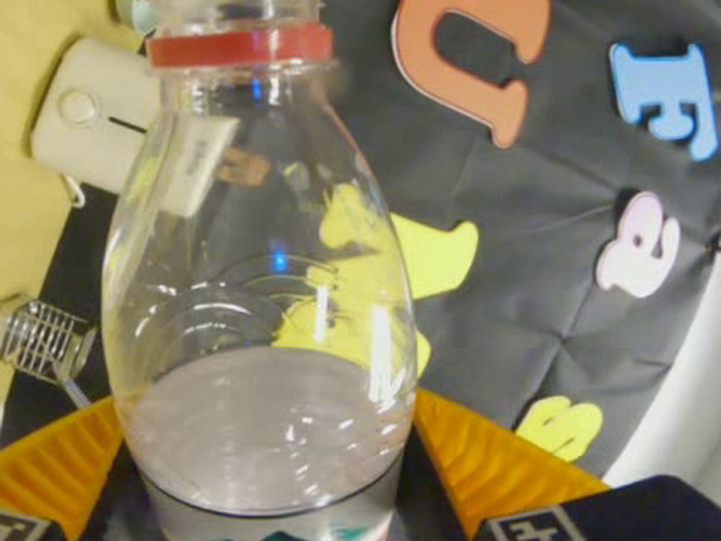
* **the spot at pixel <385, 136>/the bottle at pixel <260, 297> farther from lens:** The spot at pixel <385, 136>.
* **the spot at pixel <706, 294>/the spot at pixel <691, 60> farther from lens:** The spot at pixel <706, 294>.
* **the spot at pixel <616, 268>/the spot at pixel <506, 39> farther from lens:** The spot at pixel <616, 268>.
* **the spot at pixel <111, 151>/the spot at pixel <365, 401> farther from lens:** The spot at pixel <111, 151>.
